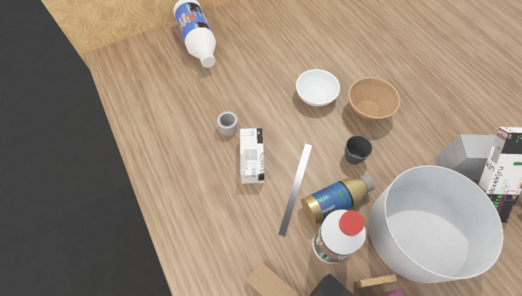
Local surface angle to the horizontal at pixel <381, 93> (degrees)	57°
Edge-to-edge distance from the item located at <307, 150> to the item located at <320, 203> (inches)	0.5 inches
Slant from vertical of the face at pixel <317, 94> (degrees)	90°
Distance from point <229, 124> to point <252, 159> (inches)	4.5 inches
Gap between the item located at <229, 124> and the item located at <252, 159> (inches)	0.7 inches
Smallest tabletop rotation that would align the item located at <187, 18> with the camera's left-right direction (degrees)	69°
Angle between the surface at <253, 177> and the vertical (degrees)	1°
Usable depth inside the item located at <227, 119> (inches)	1.1 inches
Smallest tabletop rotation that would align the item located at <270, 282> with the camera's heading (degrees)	50°
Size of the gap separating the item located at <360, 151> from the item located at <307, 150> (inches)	2.5 inches
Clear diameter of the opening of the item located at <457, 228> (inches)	6.5 inches
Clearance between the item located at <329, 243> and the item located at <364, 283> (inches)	1.4 inches
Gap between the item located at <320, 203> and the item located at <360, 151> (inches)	1.0 inches
